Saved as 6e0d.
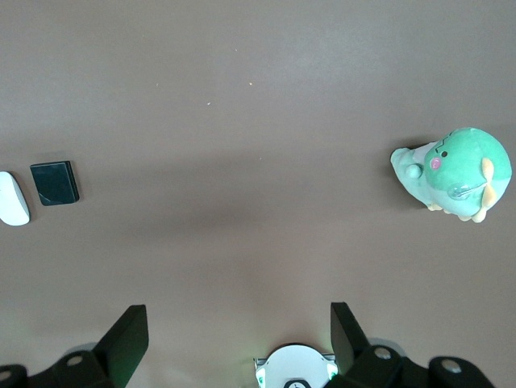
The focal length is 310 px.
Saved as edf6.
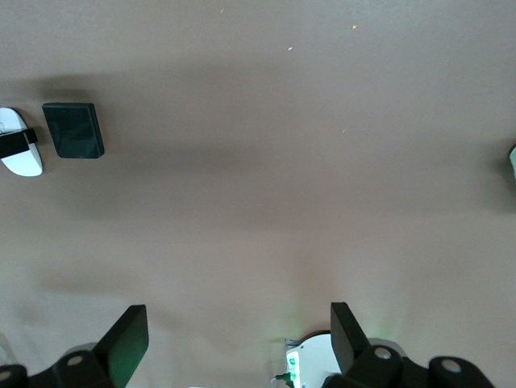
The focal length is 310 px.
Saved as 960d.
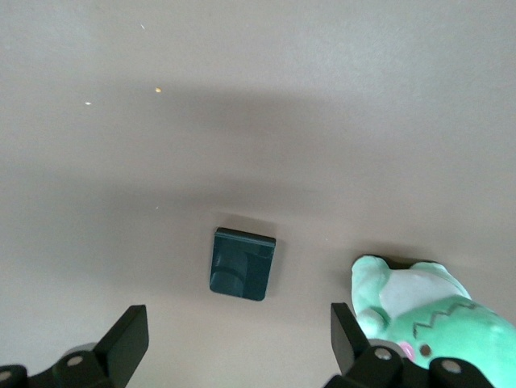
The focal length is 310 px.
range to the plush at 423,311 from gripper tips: 15.7cm
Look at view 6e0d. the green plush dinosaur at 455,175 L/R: right
